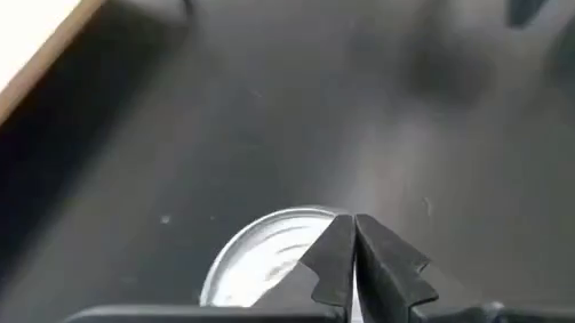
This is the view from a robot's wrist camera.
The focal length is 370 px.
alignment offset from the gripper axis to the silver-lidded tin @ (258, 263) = 4.2 centimetres to the left, 5.1 centimetres down
